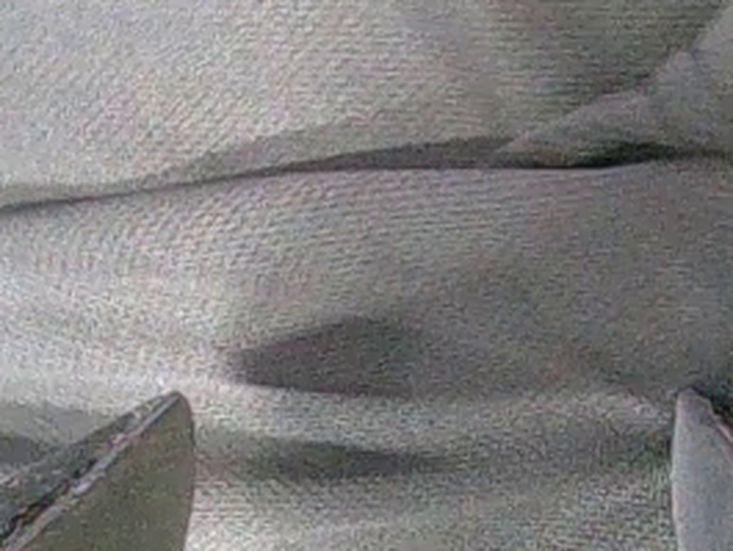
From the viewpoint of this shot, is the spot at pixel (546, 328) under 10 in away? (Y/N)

Y

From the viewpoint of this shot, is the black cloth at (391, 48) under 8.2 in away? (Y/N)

Y

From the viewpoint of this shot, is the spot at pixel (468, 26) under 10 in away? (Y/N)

Y

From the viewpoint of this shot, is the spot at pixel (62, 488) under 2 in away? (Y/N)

N

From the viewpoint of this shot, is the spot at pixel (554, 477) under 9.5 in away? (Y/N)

Y

